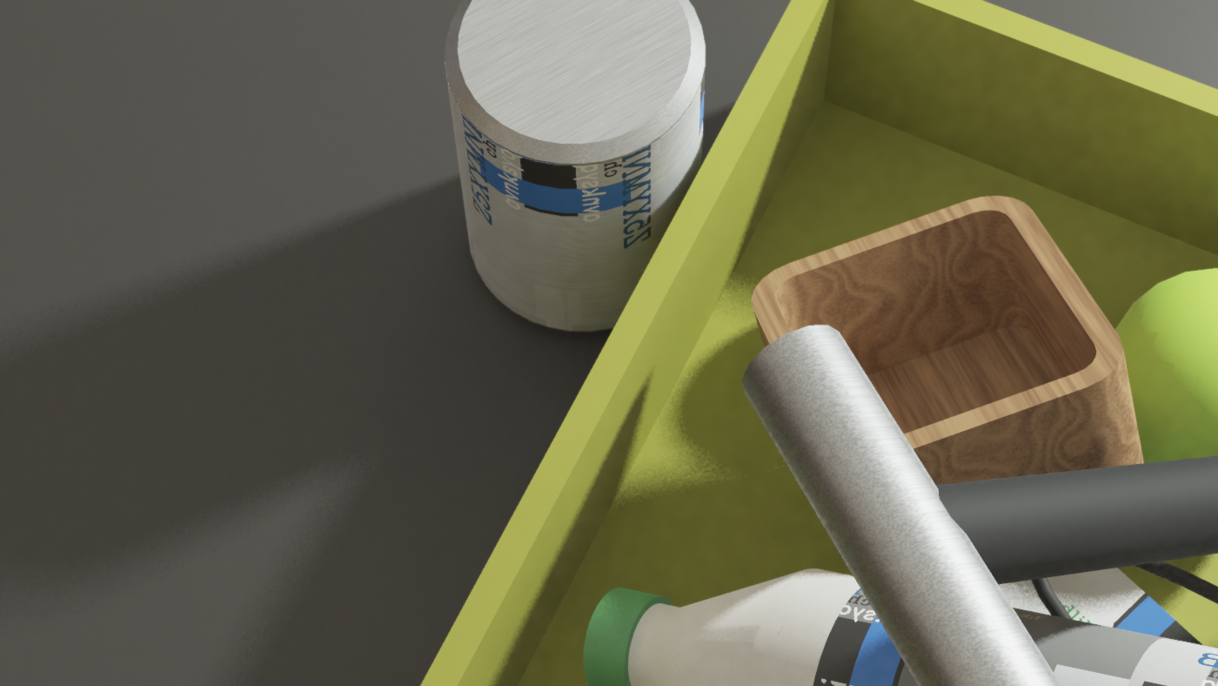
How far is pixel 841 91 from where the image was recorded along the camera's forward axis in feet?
2.592

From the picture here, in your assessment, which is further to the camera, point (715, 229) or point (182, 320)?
point (182, 320)

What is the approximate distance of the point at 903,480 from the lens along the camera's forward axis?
21.58 inches

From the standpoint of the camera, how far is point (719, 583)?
0.723m

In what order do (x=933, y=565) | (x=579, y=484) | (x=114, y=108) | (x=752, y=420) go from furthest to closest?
1. (x=114, y=108)
2. (x=752, y=420)
3. (x=579, y=484)
4. (x=933, y=565)

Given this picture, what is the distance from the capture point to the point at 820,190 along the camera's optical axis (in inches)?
30.85

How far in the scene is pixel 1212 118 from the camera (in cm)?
71.2

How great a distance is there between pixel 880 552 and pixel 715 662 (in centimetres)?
9.9

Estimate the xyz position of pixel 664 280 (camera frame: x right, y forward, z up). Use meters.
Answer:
(0.016, 0.688, 0.018)

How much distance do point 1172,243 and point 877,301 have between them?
12.5cm

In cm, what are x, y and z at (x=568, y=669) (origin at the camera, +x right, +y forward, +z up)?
(-1.2, 71.1, -9.6)

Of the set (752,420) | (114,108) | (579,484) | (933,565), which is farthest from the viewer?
(114,108)

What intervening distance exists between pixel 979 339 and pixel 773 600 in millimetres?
132

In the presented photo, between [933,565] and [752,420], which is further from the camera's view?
[752,420]

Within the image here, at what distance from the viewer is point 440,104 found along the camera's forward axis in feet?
2.639

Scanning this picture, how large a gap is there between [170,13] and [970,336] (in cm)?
29.8

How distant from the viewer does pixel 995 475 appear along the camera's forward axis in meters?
0.632

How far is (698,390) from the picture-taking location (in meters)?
0.752

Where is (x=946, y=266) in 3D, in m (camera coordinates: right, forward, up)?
(0.098, 0.702, 0.022)

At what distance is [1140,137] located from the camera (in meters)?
0.736

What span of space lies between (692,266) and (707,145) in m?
0.101

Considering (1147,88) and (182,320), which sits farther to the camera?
(182,320)

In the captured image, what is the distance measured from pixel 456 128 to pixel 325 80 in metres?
0.125
